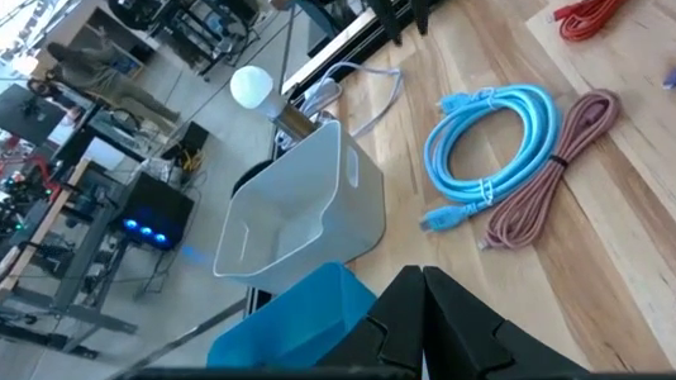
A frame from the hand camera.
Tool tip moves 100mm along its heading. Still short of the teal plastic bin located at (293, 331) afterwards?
Yes
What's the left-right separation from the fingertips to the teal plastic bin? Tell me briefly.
110mm left, roughly.
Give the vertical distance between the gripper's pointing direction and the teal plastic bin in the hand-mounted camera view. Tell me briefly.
That's 192mm down, gripper frame.
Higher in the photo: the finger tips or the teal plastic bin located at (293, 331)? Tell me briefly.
In the photo, the finger tips appear higher than the teal plastic bin located at (293, 331).
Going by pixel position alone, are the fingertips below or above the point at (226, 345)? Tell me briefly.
The fingertips appear above the point at (226, 345) in the 2D image.
